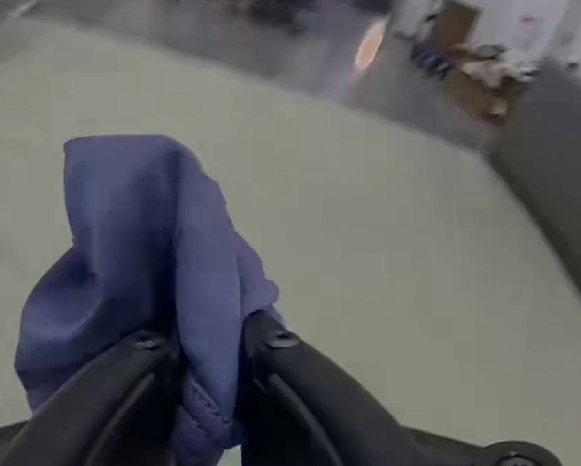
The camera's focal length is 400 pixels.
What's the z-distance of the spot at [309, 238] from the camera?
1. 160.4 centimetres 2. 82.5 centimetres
2.
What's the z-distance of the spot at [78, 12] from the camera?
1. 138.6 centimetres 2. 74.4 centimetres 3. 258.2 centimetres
3.
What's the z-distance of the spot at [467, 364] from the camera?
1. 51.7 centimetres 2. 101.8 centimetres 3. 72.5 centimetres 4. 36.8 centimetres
3.
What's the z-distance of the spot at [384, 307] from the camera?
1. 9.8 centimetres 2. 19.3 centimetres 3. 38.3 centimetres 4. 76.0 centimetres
4.
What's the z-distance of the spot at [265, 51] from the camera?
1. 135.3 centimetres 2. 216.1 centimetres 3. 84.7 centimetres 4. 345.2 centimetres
4.
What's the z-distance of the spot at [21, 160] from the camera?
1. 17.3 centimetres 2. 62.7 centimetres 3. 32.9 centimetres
2.
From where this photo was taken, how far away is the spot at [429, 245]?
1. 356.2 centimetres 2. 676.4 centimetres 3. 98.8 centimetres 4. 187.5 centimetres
3.
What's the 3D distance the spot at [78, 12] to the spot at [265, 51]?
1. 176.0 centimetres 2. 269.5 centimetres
1.
